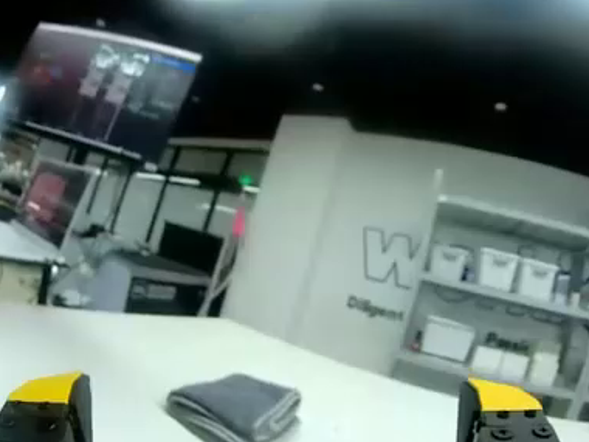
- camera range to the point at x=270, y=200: 3184 mm.
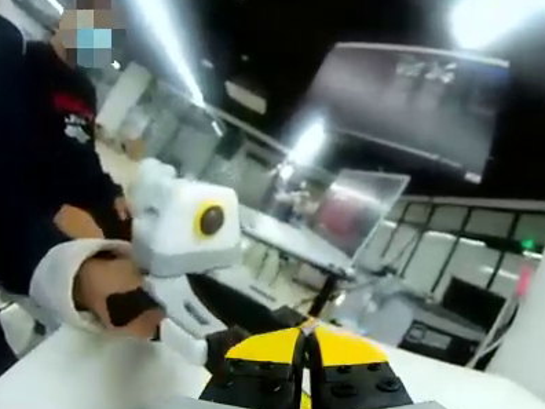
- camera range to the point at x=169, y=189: 180 mm.
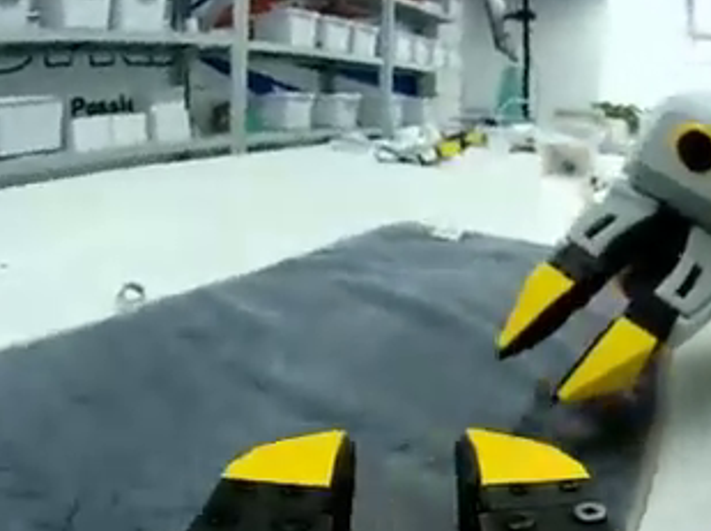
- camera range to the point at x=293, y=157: 1280 mm.
